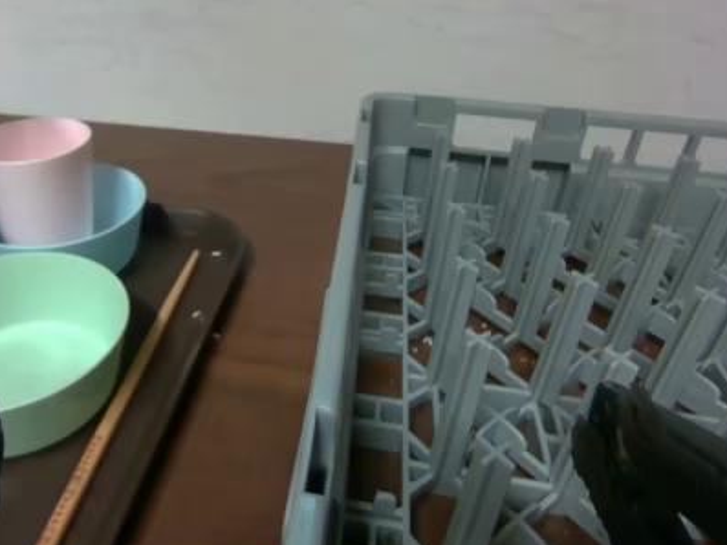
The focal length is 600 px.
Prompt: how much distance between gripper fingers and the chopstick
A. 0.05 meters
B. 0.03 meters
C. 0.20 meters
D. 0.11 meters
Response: C

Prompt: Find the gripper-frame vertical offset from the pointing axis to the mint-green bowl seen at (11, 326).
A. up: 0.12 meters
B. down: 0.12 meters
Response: B

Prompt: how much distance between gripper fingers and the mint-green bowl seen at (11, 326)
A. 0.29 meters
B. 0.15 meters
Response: A

